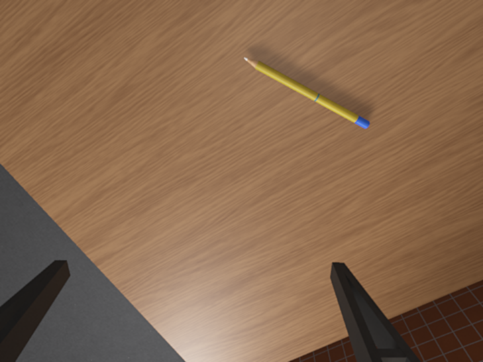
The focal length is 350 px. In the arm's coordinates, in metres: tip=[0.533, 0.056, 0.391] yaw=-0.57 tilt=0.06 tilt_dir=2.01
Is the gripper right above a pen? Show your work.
Pen: at (308, 92)
Where the gripper would land: (247, 90)
Gap right in the image ≈ 0.062 m
Gap up in the image ≈ -0.001 m
Image right, in the arm's axes = (cos(yaw), sin(yaw)) = (cos(-0.57), sin(-0.57)) = (0.842, -0.540)
Image up, in the arm's axes = (-sin(yaw), cos(yaw)) = (0.540, 0.842)
Move = gap right × image right + gap up × image up = 0.062 × (0.842, -0.540) + (-0.001) × (0.540, 0.842) = (0.052, -0.034) m
Target = tip + move = (0.533, 0.056) + (0.052, -0.034) = (0.585, 0.022) m
Distance to move = √(0.052² + (-0.034)²) = 0.062 m
Lined up (within 0.02 m)? 0.062 ≥ 0.02, so no
